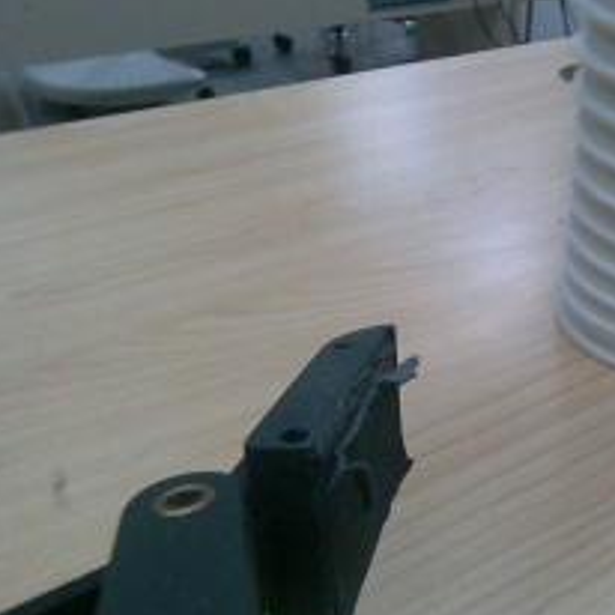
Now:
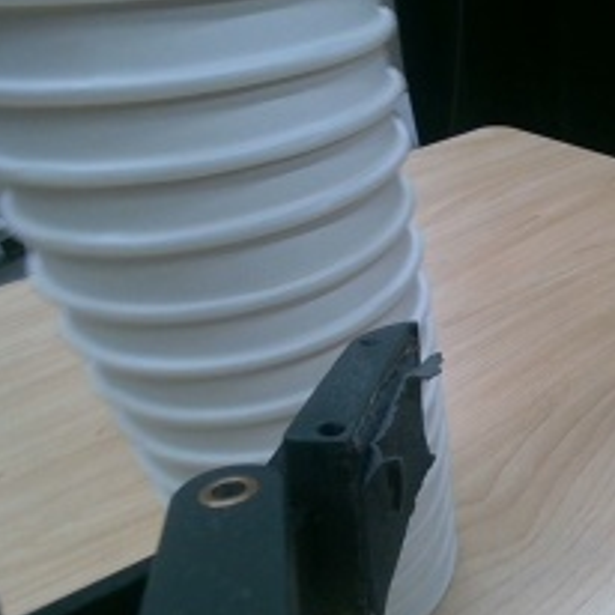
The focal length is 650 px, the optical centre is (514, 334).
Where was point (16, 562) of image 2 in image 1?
[386, 267]
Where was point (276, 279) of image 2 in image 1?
out of view
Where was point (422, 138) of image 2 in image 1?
hidden
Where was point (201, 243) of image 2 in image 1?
out of view
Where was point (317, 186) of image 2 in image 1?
out of view
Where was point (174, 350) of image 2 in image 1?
out of view
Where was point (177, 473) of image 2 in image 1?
out of view
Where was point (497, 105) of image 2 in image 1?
out of view
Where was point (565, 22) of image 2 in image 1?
out of view
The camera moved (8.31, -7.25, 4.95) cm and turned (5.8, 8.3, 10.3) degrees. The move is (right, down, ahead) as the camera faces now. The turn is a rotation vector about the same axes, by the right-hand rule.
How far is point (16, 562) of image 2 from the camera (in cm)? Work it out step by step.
Match in image 1: (386, 267)
Lens distortion: small
With the camera's turn undone = (386, 267) rotated by (-5.8, -8.3, -10.3) degrees = (281, 365)
Disparity in x = 281 − 16 = 265 px
Pixels from centre = 281 − 514 = -233 px
Depth = (focal length × move right − pixels from centre × move ahead) ÷ disparity = (650 × 8.31 − (-233) × 4.95) ÷ 265 = (5401.5 − (-1153.35)) ÷ 265 = 6554.85 ÷ 265 = 24.7 cm
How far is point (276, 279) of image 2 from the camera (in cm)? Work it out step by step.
Match in image 1: out of view, so can't triangulate
Estimated depth ≈ 13.1 cm
